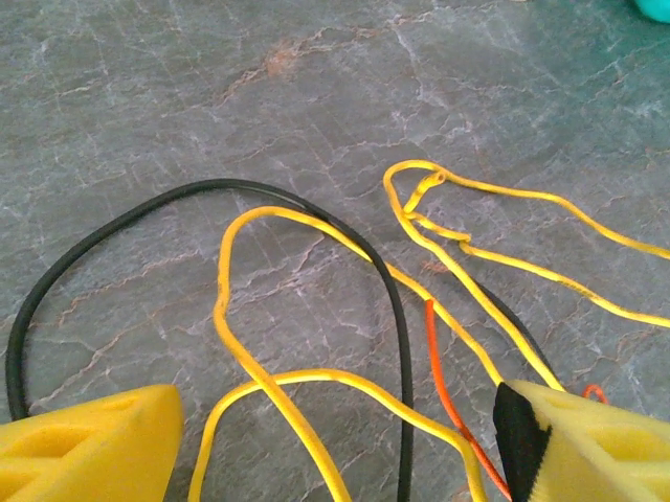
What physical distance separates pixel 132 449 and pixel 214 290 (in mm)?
56

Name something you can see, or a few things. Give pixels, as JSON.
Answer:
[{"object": "red strand", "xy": [440, 384]}]

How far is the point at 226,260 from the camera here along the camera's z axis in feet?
0.423

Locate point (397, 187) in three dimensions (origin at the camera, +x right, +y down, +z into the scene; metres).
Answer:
(0.026, -0.025, 0.158)

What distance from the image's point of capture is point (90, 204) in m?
0.123

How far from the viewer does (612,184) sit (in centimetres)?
19.6

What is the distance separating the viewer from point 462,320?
0.146m

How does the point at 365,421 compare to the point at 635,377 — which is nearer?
the point at 365,421

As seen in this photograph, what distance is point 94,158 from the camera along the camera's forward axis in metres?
0.128

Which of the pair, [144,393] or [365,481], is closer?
[144,393]

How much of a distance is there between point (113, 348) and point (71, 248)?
0.031m

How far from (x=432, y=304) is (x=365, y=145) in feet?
0.216

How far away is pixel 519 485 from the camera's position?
3.21 inches

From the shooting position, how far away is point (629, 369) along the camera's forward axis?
0.527ft

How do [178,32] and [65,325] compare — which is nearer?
[65,325]

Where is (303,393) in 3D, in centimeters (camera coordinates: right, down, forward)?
(-0.8, 4.2, 12.2)

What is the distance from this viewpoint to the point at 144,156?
5.25 inches

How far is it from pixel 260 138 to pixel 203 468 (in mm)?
106
